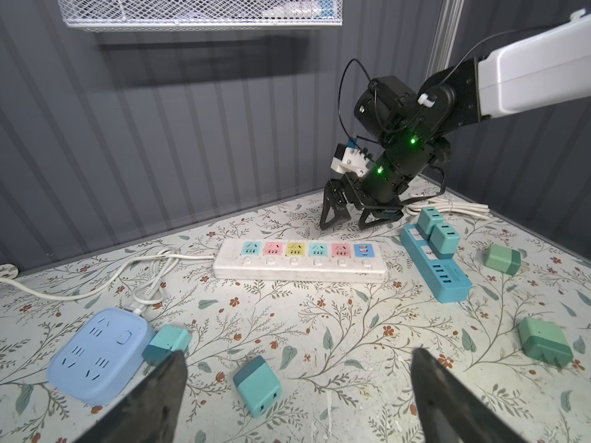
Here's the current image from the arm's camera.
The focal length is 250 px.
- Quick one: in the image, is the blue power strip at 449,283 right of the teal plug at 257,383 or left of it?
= right
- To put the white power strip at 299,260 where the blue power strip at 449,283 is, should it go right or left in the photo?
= right
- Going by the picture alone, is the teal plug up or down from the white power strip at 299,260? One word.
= down
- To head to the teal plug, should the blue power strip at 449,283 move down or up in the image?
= down
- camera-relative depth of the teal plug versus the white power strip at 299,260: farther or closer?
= closer
